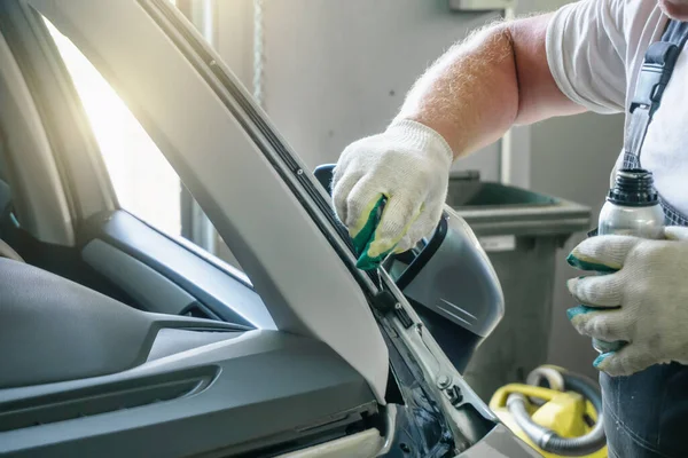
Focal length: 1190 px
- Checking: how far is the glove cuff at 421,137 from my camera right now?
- Approx. 130 cm
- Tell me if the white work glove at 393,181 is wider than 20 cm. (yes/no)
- No
